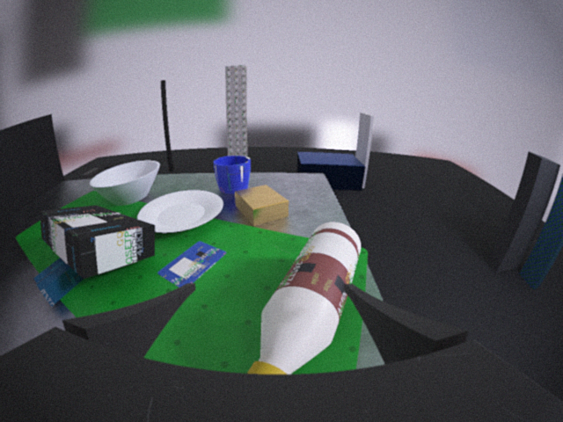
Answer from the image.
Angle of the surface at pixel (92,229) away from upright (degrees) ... 69 degrees
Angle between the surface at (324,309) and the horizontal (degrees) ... 36 degrees
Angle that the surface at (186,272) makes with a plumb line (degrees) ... 90 degrees
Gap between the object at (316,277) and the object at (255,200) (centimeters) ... 11.3 centimetres
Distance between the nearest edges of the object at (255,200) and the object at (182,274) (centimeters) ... 8.0 centimetres
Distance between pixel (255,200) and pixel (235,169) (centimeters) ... 11.0 centimetres
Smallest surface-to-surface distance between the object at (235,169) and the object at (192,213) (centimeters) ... 3.9 centimetres
